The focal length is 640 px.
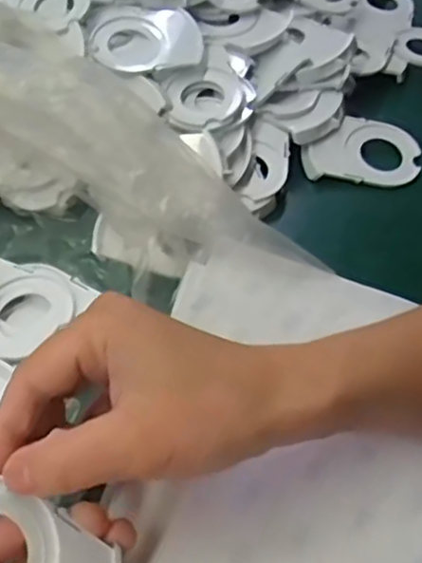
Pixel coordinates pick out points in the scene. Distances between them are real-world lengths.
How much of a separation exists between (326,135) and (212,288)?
0.152m

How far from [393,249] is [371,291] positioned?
0.186ft

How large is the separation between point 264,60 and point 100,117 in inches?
5.85

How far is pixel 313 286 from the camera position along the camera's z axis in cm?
37.2

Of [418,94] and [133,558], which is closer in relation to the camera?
[133,558]

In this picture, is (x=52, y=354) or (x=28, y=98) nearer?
(x=52, y=354)

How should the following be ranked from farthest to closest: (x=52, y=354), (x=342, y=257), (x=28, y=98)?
(x=342, y=257), (x=28, y=98), (x=52, y=354)

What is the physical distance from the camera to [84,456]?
9.36 inches

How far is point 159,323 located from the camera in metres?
0.263

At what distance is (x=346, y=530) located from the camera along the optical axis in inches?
11.77

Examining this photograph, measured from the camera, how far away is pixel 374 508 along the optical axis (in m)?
0.304

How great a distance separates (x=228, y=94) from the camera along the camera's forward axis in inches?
16.62

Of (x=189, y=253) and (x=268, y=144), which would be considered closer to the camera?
(x=189, y=253)

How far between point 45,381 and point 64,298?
0.106 m

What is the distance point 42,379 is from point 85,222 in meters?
0.175

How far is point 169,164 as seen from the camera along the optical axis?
0.365 metres

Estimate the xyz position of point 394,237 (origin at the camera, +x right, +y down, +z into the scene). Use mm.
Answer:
(118, -29, 422)

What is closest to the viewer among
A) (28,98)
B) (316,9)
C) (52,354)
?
(52,354)

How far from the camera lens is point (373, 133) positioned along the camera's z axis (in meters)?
0.458

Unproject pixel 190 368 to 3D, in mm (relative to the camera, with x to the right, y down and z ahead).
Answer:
(-8, 32, 249)

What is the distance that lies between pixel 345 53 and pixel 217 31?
0.308ft

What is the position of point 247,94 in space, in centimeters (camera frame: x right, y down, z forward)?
(2.5, -12.8, 42.9)

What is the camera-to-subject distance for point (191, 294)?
0.363 m
